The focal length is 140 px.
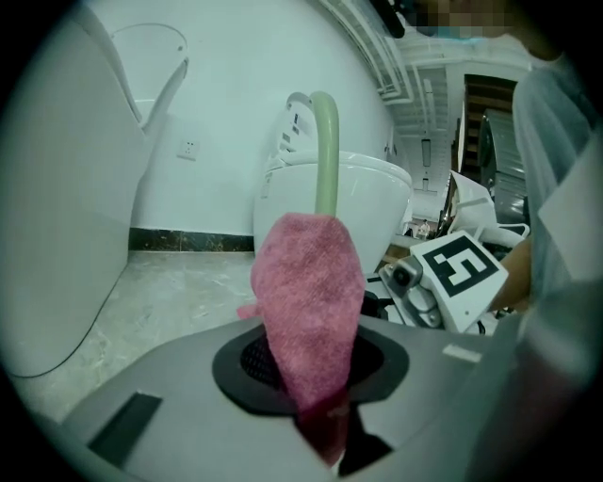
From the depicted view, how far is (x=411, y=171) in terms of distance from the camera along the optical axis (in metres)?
3.437

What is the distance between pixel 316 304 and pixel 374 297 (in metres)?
0.098

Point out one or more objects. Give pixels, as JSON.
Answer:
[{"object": "cloth", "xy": [311, 300]}, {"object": "handle", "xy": [326, 152]}]

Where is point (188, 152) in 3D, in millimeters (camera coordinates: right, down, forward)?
(-478, -372, 457)

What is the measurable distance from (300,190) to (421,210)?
17.823 feet

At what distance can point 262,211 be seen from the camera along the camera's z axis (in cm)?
56.9

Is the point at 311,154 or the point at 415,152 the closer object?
the point at 311,154

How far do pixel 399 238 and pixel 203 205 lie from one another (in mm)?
1600

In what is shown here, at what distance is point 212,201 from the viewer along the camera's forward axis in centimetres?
58.8

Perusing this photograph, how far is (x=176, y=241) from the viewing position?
51.4 centimetres

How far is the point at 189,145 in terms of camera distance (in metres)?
0.450

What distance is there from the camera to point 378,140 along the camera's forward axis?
1595 mm

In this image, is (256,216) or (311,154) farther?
(256,216)

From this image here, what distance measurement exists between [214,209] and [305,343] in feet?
2.315

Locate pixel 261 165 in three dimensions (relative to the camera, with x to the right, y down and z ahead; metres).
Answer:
(-0.214, -0.397, 0.699)

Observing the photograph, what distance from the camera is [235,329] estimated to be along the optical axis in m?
0.072

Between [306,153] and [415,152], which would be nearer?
[306,153]

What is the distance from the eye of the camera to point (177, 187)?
0.470 m
